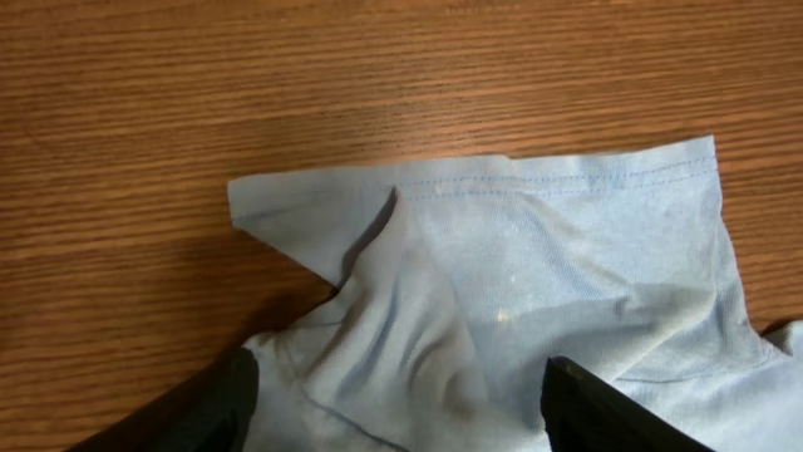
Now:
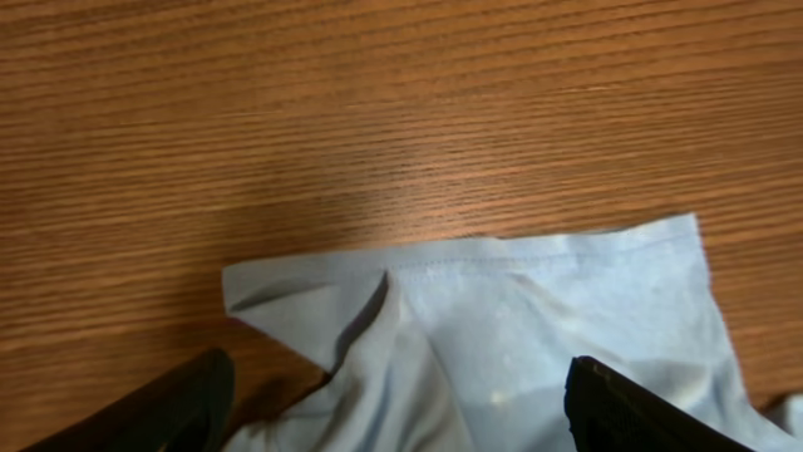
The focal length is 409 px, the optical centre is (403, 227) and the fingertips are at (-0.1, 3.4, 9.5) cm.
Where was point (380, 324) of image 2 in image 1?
[388, 241]
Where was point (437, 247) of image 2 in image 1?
[446, 165]
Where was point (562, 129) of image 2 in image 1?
[580, 46]
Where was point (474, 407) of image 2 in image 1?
[480, 322]
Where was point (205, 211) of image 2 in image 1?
[208, 124]
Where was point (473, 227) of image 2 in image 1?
[483, 146]
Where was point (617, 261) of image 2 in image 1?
[630, 184]
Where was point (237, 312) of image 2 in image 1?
[244, 225]
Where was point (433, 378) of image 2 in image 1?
[440, 293]
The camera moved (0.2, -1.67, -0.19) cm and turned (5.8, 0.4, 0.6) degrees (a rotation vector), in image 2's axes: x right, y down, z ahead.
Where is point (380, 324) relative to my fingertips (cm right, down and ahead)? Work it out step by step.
Match in image 1: (388, 241)
Lens distortion: small
With the camera's turn undone = (388, 241) rotated by (-5.8, -0.4, -0.6) degrees = (385, 283)
Shift in y = 283 - 324 = -41 px
Pixels from centre = 283 - 227 = 56 px
Depth = (focal length · move down - pixels from centre · move ahead) / shift = (409 · (-1.67) - 56 · (-0.19)) / (-41) = (-683.03 - (-10.64)) / (-41) = -672.39 / (-41) = 16.4 cm
Right of the camera = (x - centre x) · depth / focal length = (380 - 403) · 16.4 / 409 = -0.9 cm
Down from the camera = (y - centre y) · depth / focal length = (324 - 227) · 16.4 / 409 = 3.9 cm
From the fingertips = (right, down, depth) - fingertips = (-0.9, 3.9, 16.4) - (-0.1, 3.4, 9.5) = (-0.8, 0.5, 6.9) cm
Would the fingertips close on that exact spot? no
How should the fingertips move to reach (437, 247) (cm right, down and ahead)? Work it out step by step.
Match in image 1: (446, 165)
Lens distortion: small
With the camera's turn undone = (446, 165) rotated by (-5.8, -0.4, -0.6) degrees = (442, 206)
Shift in y = 206 - 247 = -41 px
Pixels from centre = 206 - 227 = -21 px
Depth = (focal length · move down - pixels from centre · move ahead) / shift = (409 · (-1.67) - (-21) · (-0.19)) / (-41) = (-683.03 - 3.99) / (-41) = -687.02 / (-41) = 16.8 cm
Right of the camera = (x - centre x) · depth / focal length = (437 - 403) · 16.8 / 409 = 1.4 cm
Down from the camera = (y - centre y) · depth / focal length = (247 - 227) · 16.8 / 409 = 0.8 cm
From the fingertips = (right, down, depth) - fingertips = (1.4, 0.8, 16.8) - (-0.1, 3.4, 9.5) = (1.5, -2.6, 7.3) cm
Would the fingertips close on that exact spot? no
